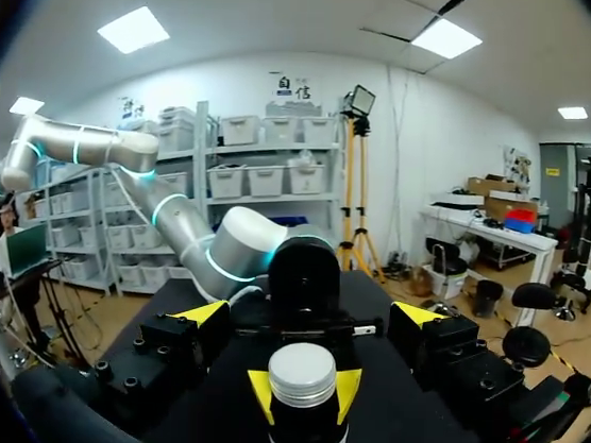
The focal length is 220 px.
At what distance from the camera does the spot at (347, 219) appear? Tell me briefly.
Around 1.82 meters.
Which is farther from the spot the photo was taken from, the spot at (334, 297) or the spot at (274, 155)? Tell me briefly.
The spot at (274, 155) is the more distant one.
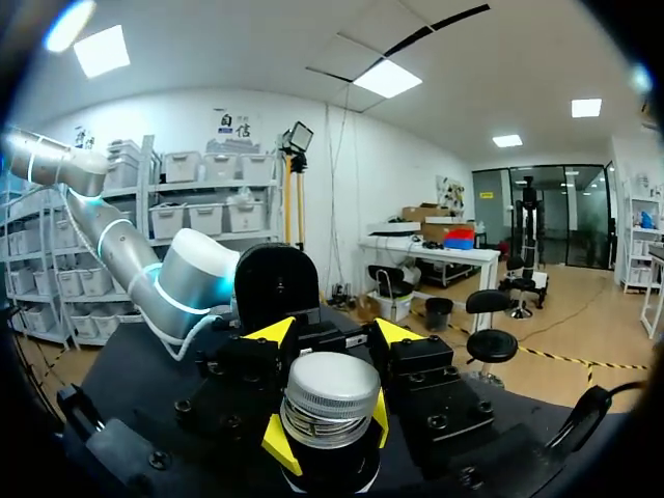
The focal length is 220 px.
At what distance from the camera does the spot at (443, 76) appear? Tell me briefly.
Around 1.66 meters.
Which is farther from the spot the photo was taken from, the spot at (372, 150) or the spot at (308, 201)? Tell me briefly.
The spot at (372, 150) is the more distant one.
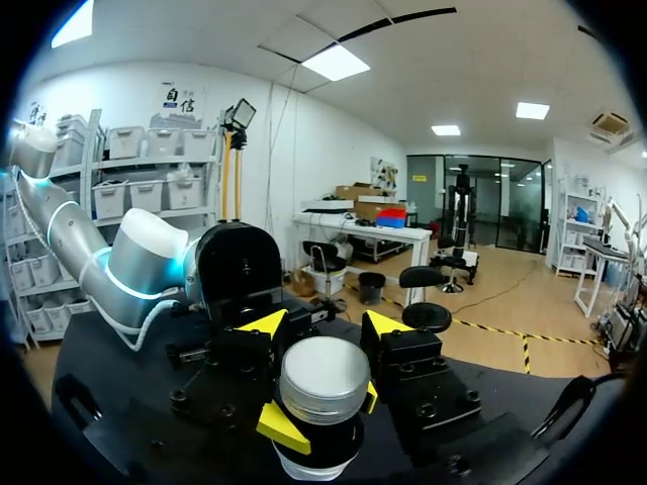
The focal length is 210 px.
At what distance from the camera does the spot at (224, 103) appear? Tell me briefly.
Around 1.80 meters.
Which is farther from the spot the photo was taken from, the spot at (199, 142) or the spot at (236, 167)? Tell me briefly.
The spot at (236, 167) is the more distant one.
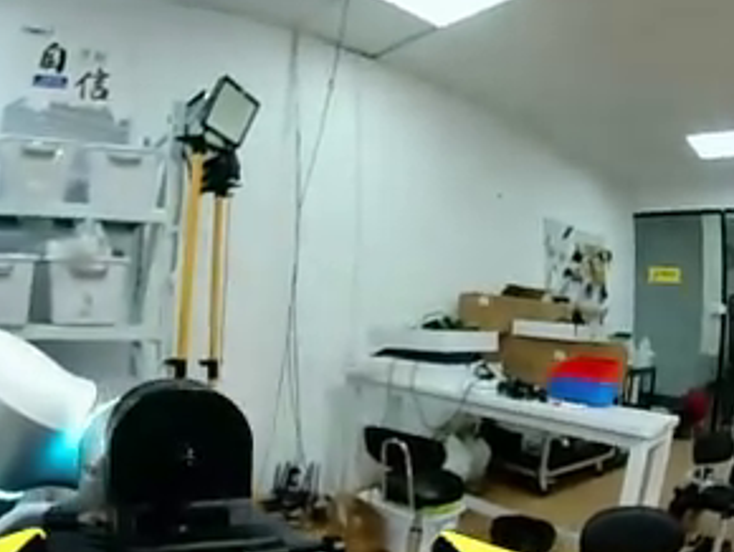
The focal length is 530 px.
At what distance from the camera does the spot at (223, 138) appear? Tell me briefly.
Around 1.82 meters.
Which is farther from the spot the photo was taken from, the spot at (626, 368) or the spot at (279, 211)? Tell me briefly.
The spot at (626, 368) is the more distant one.
